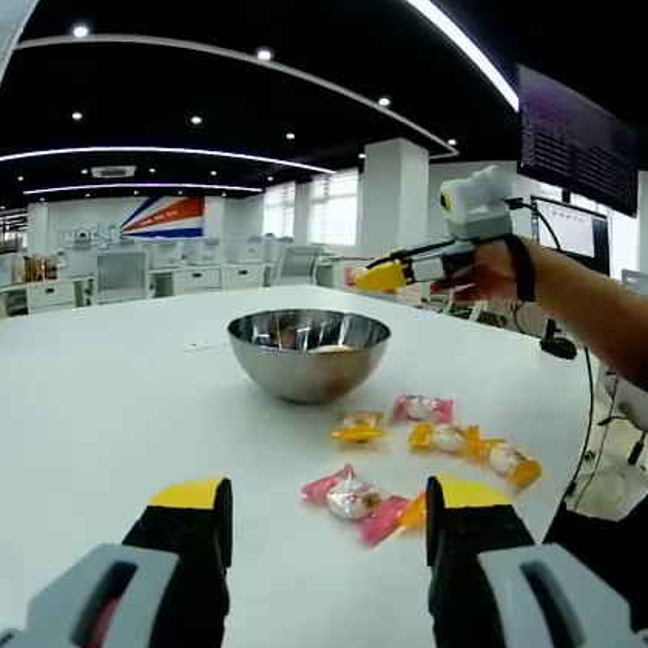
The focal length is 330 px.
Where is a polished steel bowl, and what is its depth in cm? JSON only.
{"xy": [307, 357], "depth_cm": 30.9}
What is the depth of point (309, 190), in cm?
606.3
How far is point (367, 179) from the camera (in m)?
4.486
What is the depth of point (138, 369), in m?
0.448
